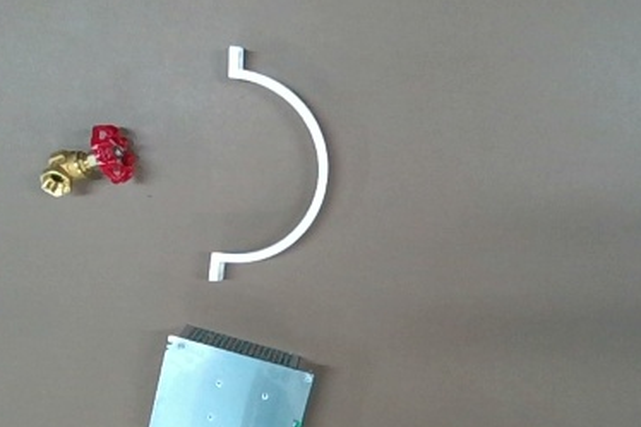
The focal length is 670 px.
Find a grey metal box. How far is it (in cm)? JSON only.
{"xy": [230, 395], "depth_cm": 57.8}
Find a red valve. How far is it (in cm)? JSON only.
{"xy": [117, 158], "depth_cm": 54.5}
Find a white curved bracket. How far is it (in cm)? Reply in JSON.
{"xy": [220, 258], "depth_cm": 57.1}
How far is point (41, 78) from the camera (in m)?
0.574
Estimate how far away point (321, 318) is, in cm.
59.9
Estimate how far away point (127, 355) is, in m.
0.617
